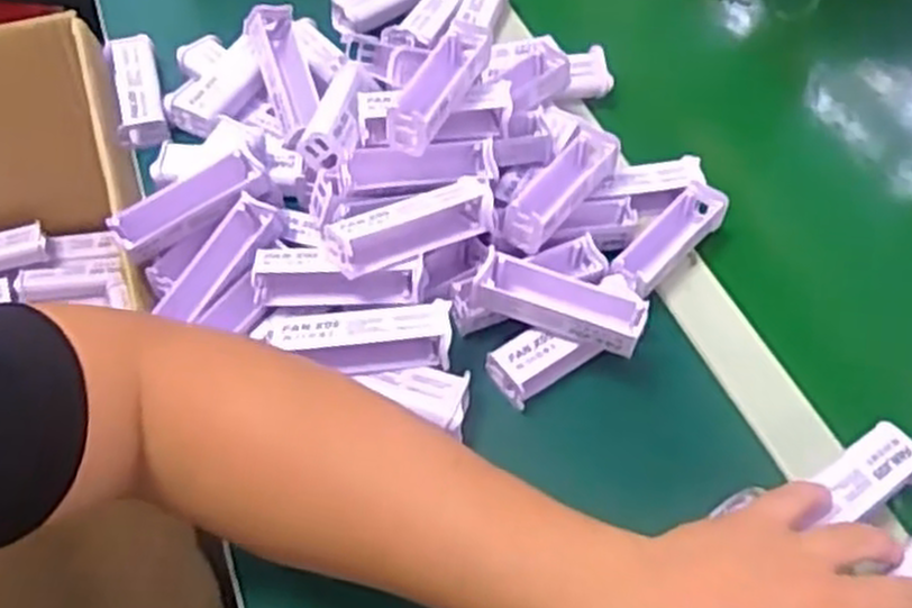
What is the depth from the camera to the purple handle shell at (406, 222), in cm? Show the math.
Edges: (326, 253), (493, 196)
Real span across the line of sight: about 10.3 cm
Span in pixels = sqrt((493 - 326)^2 + (253 - 196)^2) = 176 px
Focal length: about 890 px
Depth = focal length * real span / span in pixels = 890 * 10.3 / 176 = 52.1 cm
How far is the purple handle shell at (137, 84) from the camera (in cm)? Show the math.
Edges: (126, 37), (148, 148)
Real span across the line of sight: about 8.7 cm
Span in pixels = sqrt((148 - 126)^2 + (148 - 37)^2) = 113 px
Depth = focal length * real span / span in pixels = 890 * 8.7 / 113 = 68.5 cm
